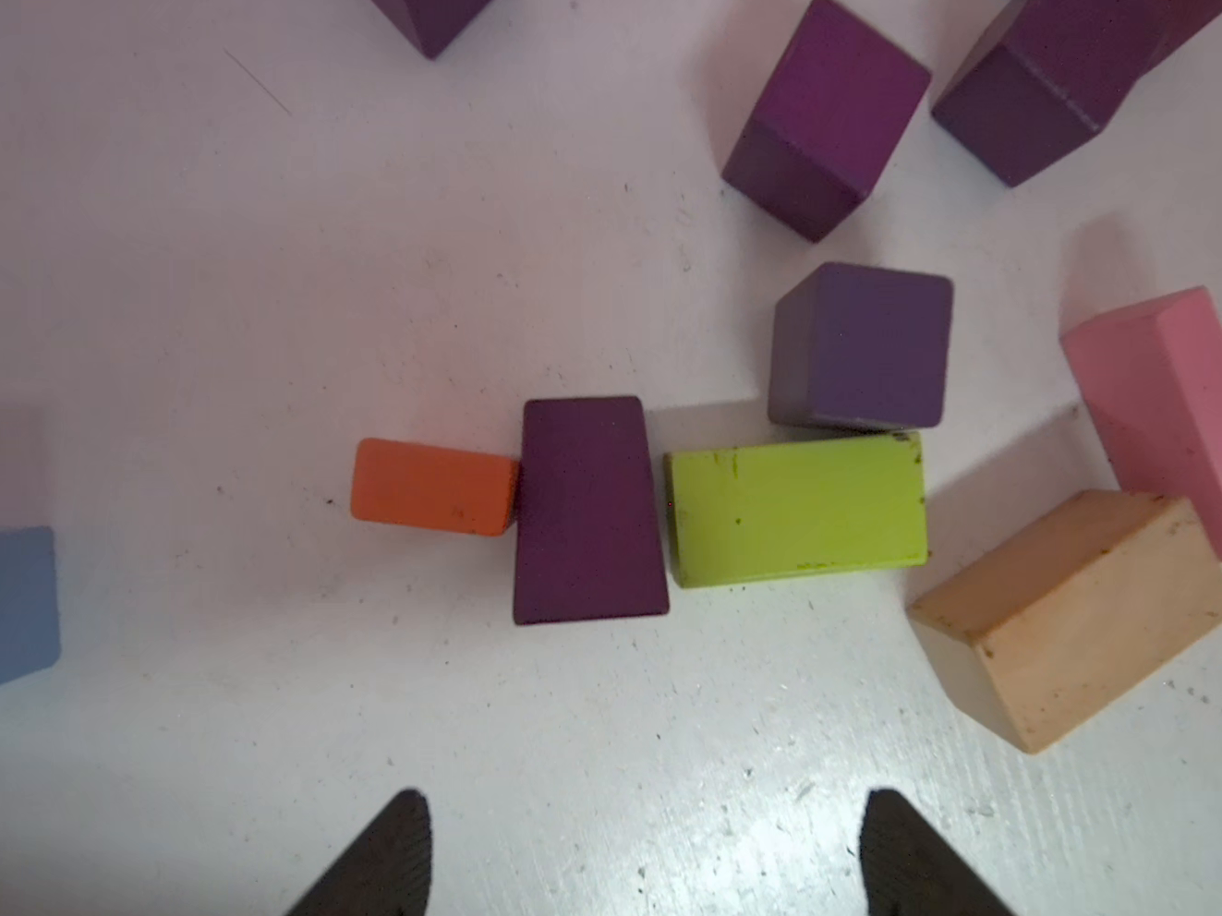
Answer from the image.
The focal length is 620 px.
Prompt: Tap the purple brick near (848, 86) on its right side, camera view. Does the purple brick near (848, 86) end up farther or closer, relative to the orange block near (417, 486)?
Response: Closer

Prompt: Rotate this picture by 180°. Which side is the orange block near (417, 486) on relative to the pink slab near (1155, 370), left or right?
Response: Right

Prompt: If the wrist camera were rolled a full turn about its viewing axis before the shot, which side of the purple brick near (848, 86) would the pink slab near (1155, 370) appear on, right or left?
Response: Right

